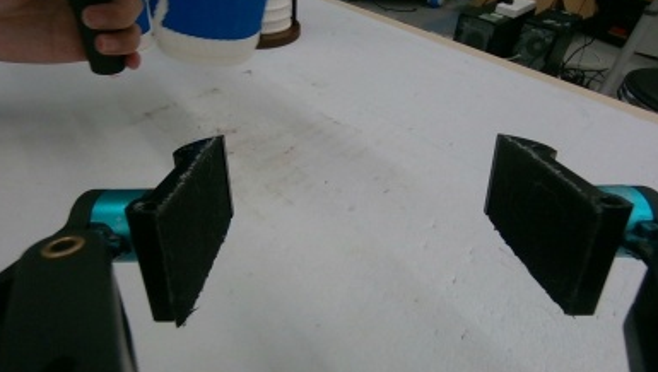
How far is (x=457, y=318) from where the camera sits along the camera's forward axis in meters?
0.199

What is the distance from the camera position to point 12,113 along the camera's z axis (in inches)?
12.70

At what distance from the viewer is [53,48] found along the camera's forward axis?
263 mm

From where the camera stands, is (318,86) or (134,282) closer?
(134,282)

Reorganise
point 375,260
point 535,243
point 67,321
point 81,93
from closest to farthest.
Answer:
point 67,321, point 535,243, point 375,260, point 81,93

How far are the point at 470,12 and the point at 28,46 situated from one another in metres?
1.587

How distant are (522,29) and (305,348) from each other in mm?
1742

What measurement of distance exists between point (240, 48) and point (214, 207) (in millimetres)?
138

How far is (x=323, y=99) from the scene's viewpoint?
1.190 ft

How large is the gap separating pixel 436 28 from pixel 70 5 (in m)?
2.504

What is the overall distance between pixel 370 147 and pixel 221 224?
0.219 metres

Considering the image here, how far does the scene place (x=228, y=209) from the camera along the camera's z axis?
0.357ft

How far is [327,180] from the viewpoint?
0.903 feet

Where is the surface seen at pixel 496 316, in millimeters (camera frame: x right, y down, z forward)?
(90, 71, 201)

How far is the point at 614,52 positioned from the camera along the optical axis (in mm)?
2149

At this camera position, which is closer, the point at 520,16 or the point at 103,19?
the point at 103,19

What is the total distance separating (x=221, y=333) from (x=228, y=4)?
166 millimetres

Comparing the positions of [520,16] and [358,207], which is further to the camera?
[520,16]

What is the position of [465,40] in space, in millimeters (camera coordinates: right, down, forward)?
(570, -610, 1530)

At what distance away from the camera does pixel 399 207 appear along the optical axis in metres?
0.258

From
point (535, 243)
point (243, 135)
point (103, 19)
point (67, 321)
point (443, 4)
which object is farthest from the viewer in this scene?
point (443, 4)

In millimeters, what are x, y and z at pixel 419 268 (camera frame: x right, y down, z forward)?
(54, 49, 221)

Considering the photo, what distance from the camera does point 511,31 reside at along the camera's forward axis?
1522mm
